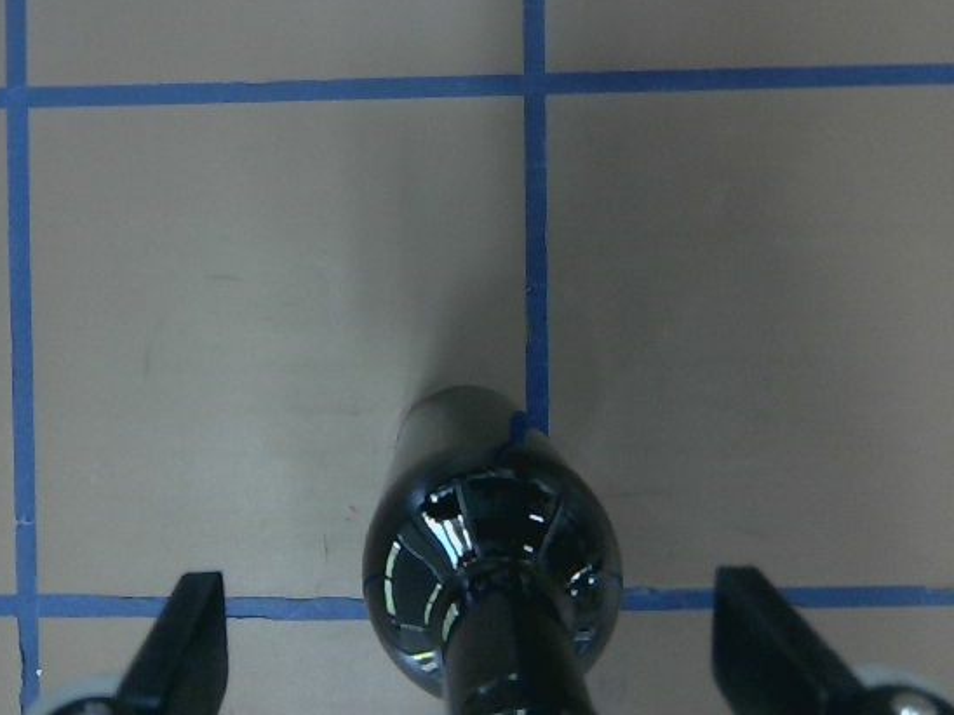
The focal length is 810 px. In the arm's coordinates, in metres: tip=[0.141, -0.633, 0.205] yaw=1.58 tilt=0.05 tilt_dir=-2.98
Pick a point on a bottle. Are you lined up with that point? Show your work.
Bottle: pixel (491, 562)
Where the gripper would land: (448, 496)
Gap right in the picture: about 0.011 m
Gap up in the picture: about -0.013 m
Picture right, in the arm's axes = (cos(yaw), sin(yaw)) = (cos(1.58), sin(1.58)) = (-0.009, 1.000)
Picture up, in the arm's axes = (-sin(yaw), cos(yaw)) = (-1.000, -0.009)
Move = gap right * picture right + gap up * picture up = 0.011 * (-0.009, 1.000) + (-0.013) * (-1.000, -0.009) = (0.013, 0.011) m
Goal = tip + move = (0.141, -0.633) + (0.013, 0.011) = (0.154, -0.622) m
Length of the move = sqrt(0.013^2 + 0.011^2) = 0.017 m
Lined up (within 0.02 m)? 0.017 < 0.02, so yes
